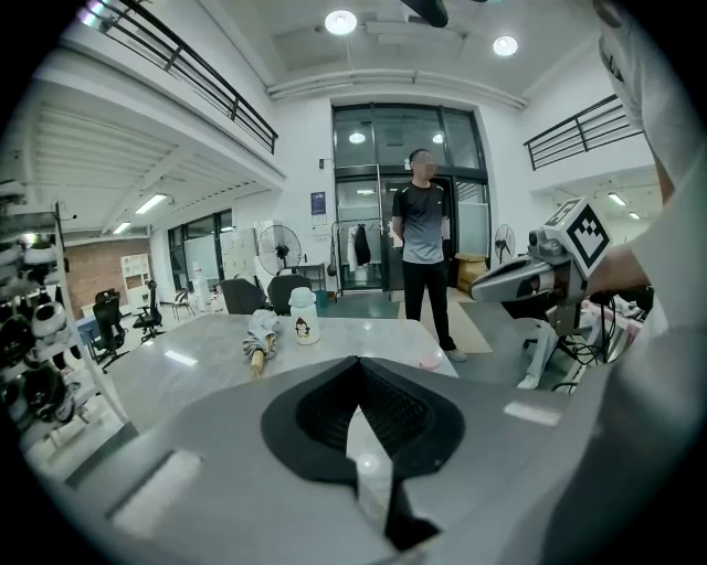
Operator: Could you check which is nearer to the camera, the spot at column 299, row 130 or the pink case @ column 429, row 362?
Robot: The pink case @ column 429, row 362.
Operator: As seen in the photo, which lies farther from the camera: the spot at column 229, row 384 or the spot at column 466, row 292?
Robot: The spot at column 466, row 292.
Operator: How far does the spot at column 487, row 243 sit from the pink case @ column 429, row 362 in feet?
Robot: Around 13.8 feet.
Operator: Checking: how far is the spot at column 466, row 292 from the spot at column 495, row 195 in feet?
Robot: Around 7.4 feet.
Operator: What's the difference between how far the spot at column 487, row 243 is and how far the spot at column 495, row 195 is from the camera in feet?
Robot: Around 1.7 feet.
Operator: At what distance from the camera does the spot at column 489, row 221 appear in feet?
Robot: Around 10.1 feet.
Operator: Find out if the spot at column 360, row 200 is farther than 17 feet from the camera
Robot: No.
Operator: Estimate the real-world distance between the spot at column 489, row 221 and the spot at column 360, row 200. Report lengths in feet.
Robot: Around 9.8 feet.
